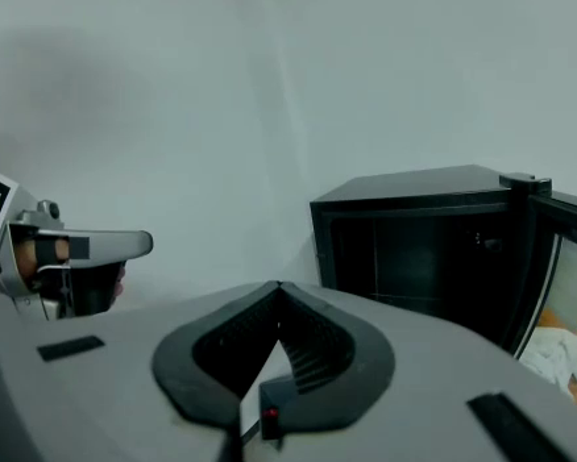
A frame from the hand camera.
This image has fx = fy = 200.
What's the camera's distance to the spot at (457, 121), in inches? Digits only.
16.6

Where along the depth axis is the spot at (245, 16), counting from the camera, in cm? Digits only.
56.7

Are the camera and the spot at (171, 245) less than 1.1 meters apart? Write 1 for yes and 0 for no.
1

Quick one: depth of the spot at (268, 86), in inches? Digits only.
25.7

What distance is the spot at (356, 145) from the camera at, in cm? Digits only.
61.6

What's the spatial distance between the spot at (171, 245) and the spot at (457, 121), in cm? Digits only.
89.9

